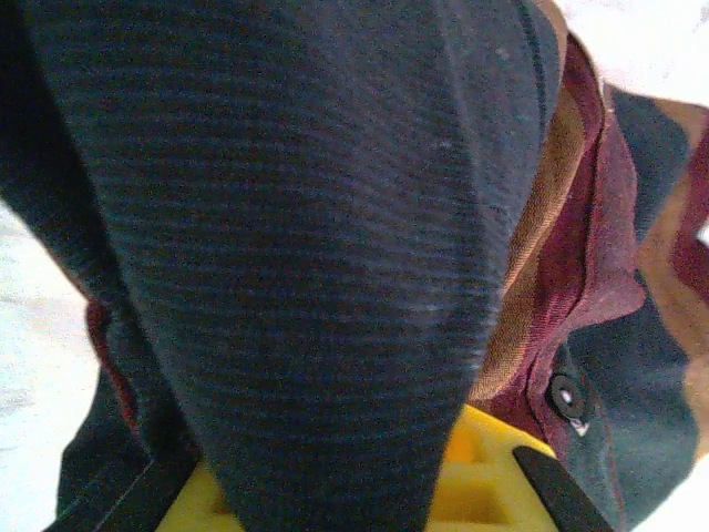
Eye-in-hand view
<question>At what distance from the camera does point (563, 181) appear, in meters? Round it. Digits only.</question>
<answer>0.10</answer>
<question>From where the camera sits, does point (522, 244) lie nearer than point (576, 397)? Answer yes or no.</question>
<answer>Yes</answer>
<question>Depth to point (678, 288), please. Use meters. Round it. Digits only.</question>
<answer>0.19</answer>
